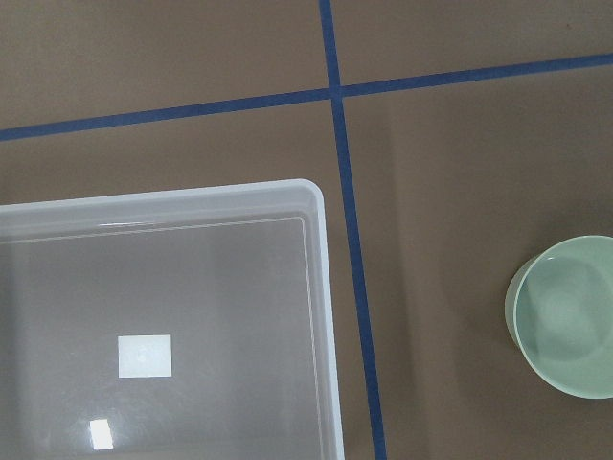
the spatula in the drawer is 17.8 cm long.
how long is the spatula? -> the spatula is 17.8 cm long.
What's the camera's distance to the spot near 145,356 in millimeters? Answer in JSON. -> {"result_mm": 374}
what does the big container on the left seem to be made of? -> looks like plastic
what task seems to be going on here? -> maybe moving something between the containers
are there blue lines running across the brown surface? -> yes, blue lines cross the brown surface.
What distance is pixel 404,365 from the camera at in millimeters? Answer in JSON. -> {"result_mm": 372}
